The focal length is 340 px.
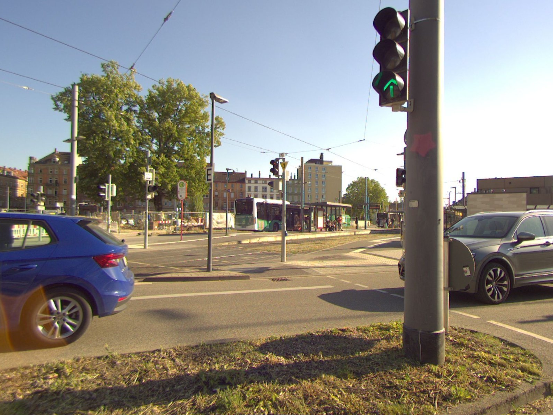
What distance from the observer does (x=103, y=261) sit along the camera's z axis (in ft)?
12.8

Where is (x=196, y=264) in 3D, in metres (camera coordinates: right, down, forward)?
(-2.60, 1.77, 11.06)

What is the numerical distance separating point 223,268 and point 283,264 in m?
2.21

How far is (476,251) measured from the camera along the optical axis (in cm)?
604

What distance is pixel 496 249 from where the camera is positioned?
6072 mm

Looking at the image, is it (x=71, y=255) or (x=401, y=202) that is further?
(x=71, y=255)

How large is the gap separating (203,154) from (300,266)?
1635 inches

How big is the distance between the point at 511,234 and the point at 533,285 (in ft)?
6.70

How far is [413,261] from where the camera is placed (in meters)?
3.17

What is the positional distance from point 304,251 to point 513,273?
29.6ft

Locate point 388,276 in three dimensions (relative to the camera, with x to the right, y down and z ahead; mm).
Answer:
(2867, 1713, 8720)

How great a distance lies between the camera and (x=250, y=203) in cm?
3021

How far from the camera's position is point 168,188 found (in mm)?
53227

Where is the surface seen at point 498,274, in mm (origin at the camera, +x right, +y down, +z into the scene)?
(4000, 1158, 6120)

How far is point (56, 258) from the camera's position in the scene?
373 cm

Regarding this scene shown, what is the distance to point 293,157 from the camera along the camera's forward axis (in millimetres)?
11706

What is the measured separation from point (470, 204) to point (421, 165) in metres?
18.6

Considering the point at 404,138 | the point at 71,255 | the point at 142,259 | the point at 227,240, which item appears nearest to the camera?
the point at 404,138

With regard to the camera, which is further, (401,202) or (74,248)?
(74,248)

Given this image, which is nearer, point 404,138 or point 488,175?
point 404,138

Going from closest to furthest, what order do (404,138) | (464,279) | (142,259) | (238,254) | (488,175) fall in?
(404,138) → (142,259) → (464,279) → (238,254) → (488,175)

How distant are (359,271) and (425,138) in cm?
694

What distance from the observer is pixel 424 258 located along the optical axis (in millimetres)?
3135
